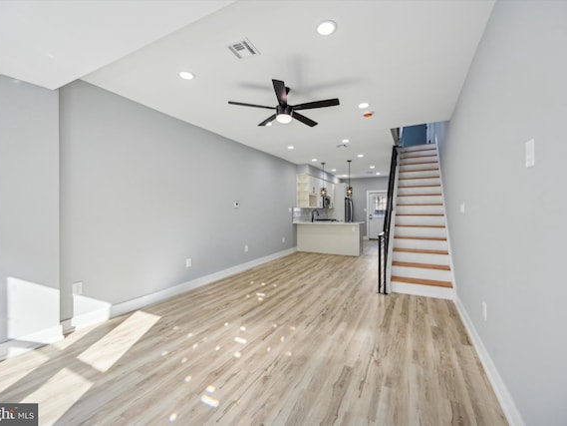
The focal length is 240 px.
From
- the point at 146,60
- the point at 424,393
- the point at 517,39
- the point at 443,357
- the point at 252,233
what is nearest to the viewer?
the point at 517,39

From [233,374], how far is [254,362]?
21 cm

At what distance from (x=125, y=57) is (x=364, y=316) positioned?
3829mm

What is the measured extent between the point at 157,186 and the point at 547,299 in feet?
13.2

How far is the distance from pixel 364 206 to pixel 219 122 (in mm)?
8292

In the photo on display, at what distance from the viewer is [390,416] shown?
147cm

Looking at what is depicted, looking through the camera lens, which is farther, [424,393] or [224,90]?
[224,90]

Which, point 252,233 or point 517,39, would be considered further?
point 252,233

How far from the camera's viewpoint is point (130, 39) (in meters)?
1.87

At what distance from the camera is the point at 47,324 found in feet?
8.03

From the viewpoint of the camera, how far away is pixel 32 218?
238 cm

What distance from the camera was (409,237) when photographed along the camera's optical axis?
167 inches

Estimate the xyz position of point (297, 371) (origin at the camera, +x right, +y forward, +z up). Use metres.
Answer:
(0.12, 1.91, -1.27)

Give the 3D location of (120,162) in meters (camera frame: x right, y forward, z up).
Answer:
(-2.10, 3.13, 0.65)

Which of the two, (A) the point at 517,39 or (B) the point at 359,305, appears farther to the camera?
(B) the point at 359,305

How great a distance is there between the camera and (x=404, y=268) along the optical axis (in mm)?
3790

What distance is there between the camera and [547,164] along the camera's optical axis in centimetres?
105

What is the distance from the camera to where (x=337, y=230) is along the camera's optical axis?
6.84m

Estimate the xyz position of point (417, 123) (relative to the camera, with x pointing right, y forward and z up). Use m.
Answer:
(2.33, 4.12, 1.56)

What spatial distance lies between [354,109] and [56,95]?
3.60 m

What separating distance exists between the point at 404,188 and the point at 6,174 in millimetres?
6115

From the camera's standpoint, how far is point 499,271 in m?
1.66

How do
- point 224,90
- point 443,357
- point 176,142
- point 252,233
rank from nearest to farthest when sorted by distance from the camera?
point 443,357
point 224,90
point 176,142
point 252,233
